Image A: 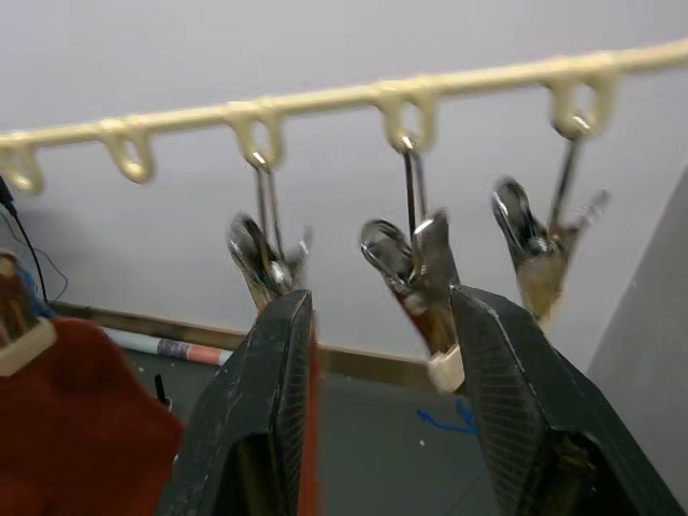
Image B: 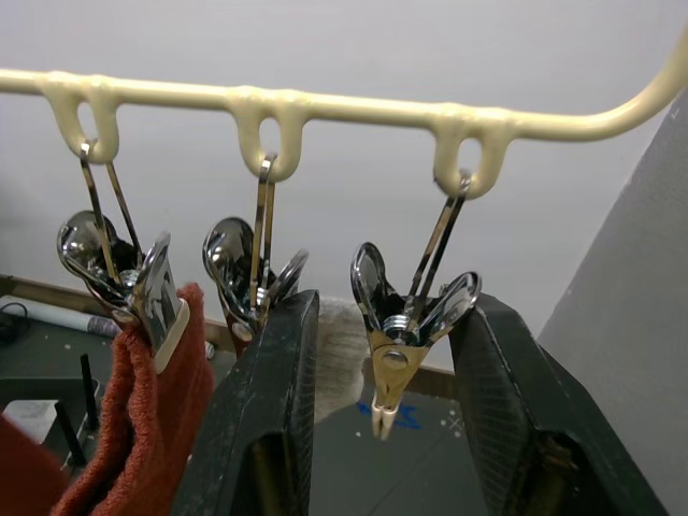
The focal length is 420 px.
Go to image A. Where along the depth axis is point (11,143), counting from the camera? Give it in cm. 17.8 cm
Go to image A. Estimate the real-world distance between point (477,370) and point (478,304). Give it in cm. 1.3 cm
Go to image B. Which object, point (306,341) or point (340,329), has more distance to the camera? point (340,329)
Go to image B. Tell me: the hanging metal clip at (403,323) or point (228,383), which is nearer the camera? point (228,383)
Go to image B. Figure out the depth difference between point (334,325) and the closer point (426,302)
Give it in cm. 2.7 cm
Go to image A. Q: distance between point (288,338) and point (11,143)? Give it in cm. 18.0 cm
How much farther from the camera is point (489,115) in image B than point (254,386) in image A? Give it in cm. 2.2 cm
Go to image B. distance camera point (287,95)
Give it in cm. 9.0 cm
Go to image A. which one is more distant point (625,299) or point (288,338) point (625,299)
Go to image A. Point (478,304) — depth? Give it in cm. 8.6 cm
